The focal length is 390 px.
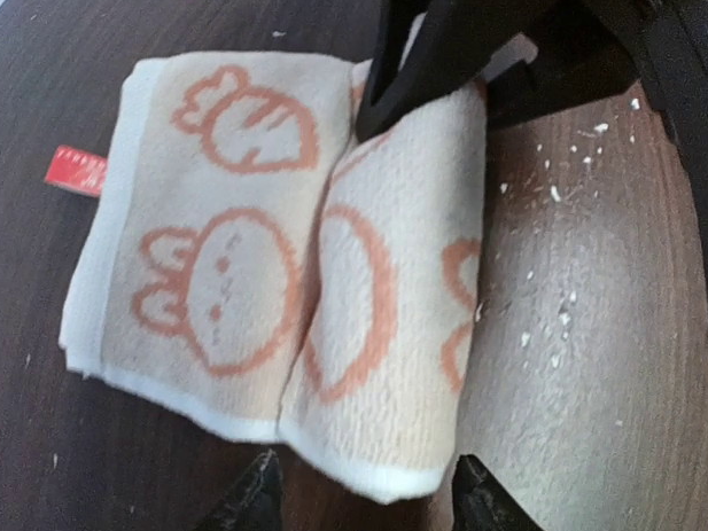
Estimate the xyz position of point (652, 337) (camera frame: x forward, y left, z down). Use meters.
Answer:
(0.113, -0.112, 0.026)

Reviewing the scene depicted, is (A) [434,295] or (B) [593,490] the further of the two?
(B) [593,490]

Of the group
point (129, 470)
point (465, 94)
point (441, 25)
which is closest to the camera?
point (441, 25)

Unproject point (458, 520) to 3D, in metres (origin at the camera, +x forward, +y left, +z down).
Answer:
(0.083, -0.027, 0.066)

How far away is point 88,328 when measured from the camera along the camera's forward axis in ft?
0.39

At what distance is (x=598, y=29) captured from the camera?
7.4 cm

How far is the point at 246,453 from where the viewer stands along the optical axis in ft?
0.38

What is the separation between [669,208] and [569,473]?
0.382 ft

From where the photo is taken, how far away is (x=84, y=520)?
11.0 centimetres

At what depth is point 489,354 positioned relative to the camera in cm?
11.8

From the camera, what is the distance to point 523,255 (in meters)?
0.13

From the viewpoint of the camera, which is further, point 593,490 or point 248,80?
point 248,80

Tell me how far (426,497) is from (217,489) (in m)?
0.07

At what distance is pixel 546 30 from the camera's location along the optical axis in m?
0.09

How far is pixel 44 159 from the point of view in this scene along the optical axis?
16.4cm

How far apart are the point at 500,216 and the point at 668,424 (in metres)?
0.10

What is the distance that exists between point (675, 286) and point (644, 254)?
0.065 feet

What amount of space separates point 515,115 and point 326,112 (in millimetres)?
61

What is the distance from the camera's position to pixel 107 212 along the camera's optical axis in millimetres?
128

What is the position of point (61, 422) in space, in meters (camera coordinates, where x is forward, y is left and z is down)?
(0.122, 0.125, 0.066)

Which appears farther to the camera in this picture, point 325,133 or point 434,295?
point 325,133

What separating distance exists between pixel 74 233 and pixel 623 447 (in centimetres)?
24.3

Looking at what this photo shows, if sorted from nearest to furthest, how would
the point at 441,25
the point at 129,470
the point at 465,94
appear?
the point at 441,25 < the point at 465,94 < the point at 129,470
